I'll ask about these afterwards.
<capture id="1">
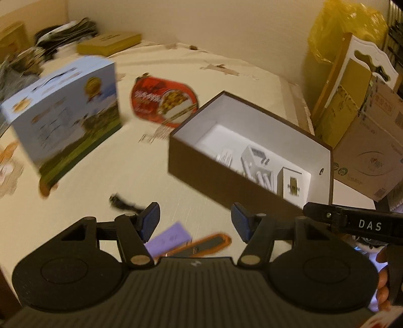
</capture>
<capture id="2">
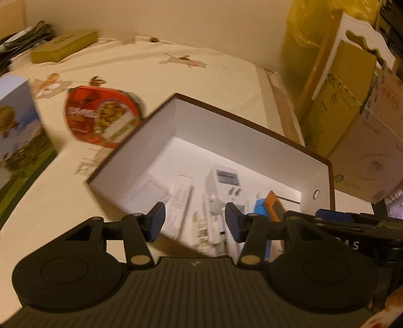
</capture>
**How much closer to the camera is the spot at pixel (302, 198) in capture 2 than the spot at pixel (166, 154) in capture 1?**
9.9cm

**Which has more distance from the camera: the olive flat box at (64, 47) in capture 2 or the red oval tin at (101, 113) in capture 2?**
the olive flat box

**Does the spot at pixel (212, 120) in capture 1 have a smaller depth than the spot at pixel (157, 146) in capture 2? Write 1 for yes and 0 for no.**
0

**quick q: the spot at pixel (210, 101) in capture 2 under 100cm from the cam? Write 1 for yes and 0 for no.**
1

